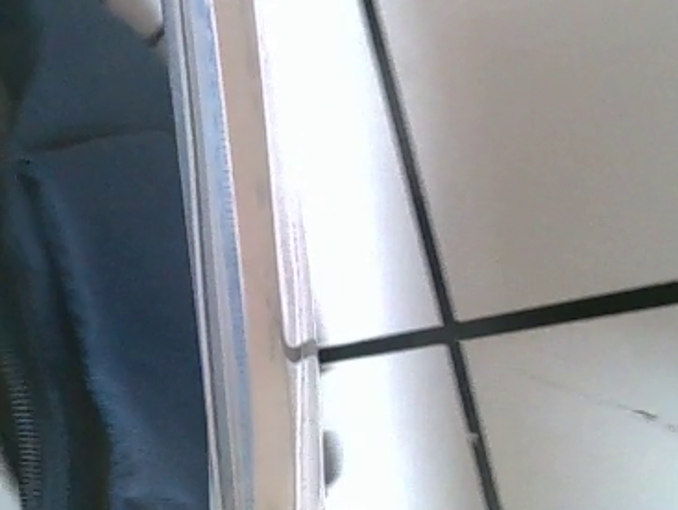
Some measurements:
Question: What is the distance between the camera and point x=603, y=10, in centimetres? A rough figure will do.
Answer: About 13 cm from the camera.

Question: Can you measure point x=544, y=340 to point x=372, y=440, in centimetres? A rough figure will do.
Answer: Straight line: 5 cm.

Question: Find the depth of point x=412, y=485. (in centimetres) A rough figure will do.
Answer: I'd estimate 17 cm.

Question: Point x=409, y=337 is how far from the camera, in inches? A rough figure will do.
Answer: Around 6 in.

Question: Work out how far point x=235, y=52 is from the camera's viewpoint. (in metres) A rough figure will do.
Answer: Looks like 0.07 m.

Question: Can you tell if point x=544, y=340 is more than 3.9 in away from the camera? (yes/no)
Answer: Yes

